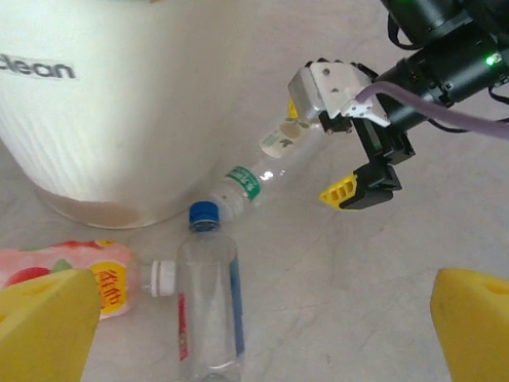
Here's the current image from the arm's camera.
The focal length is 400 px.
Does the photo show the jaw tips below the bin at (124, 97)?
yes

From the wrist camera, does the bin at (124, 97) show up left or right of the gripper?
left

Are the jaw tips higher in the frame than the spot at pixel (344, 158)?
no

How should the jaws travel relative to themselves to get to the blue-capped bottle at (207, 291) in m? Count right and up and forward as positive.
-0.047, -0.200, 0.187

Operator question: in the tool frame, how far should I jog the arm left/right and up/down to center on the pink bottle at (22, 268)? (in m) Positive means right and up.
-0.193, -0.163

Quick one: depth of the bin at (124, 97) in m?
0.258

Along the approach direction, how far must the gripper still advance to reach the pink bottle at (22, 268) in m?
0.175

